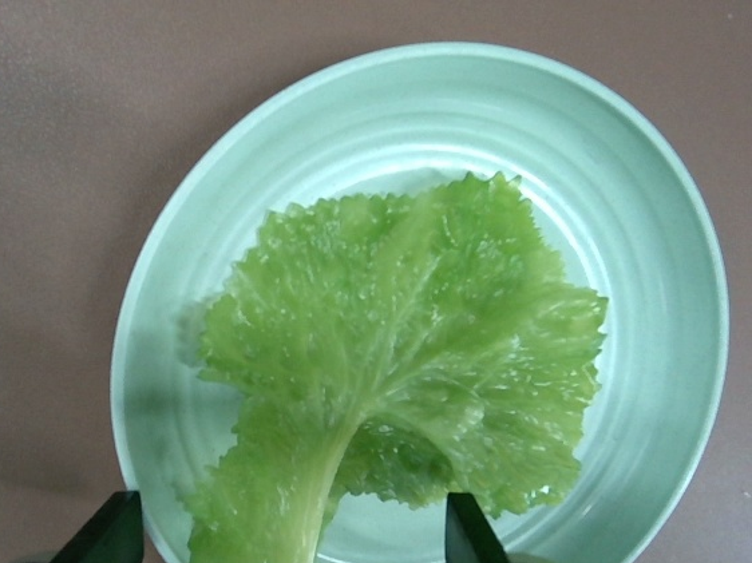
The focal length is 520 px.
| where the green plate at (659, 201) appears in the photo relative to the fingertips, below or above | above |
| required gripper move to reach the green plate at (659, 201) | right: 116 millimetres, up: 102 millimetres, forward: 10 millimetres |
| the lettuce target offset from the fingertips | right: 33 millimetres, up: 45 millimetres, back: 7 millimetres |
